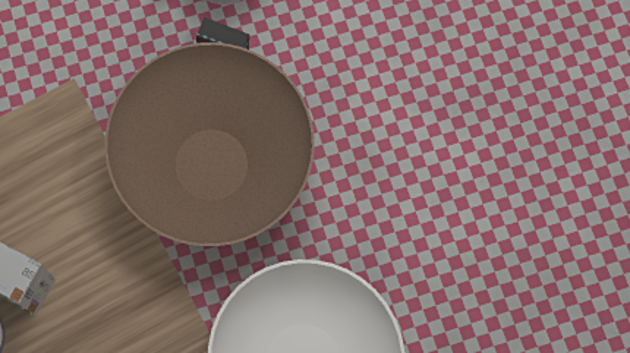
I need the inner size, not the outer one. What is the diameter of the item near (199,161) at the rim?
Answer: about 17.7 cm
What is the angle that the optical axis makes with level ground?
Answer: about 77 degrees
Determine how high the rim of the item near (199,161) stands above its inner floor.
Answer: about 8.8 cm
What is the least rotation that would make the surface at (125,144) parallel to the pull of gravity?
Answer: about 29 degrees
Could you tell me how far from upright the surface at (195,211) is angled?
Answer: about 41 degrees
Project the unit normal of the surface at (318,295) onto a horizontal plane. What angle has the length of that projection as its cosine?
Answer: about 49 degrees
